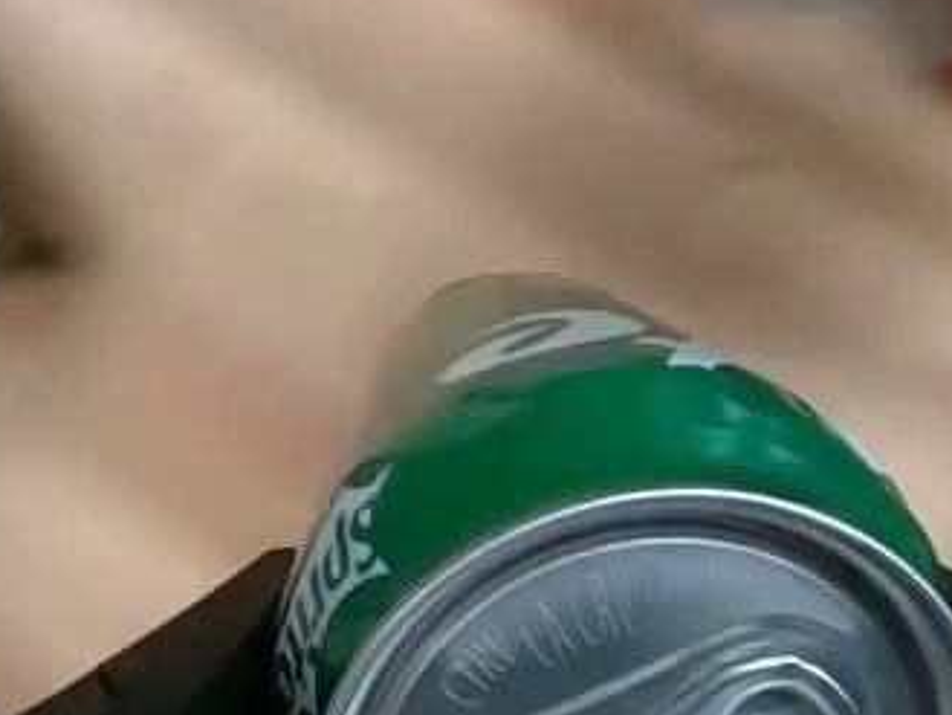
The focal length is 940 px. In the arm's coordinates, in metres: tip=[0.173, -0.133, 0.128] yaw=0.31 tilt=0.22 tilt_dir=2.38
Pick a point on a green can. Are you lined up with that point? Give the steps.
Green can: at (632, 574)
Where the gripper would land: (623, 588)
Offset right in the picture ~ 0.002 m
Offset up in the picture ~ 0.015 m
Picture right, in the arm's axes = (cos(yaw), sin(yaw)) = (cos(0.31), sin(0.31)) = (0.952, 0.305)
Picture up, in the arm's axes = (-sin(yaw), cos(yaw)) = (-0.305, 0.952)
Move = offset right * picture right + offset up * picture up = 0.002 * (0.952, 0.305) + 0.015 * (-0.305, 0.952) = (-0.003, 0.015) m
Goal = tip + move = (0.173, -0.133) + (-0.003, 0.015) = (0.170, -0.118) m
Distance to move = sqrt((-0.003)**2 + 0.015**2) = 0.015 m
Lined up (within 0.02 m)? 0.015 < 0.02, so yes
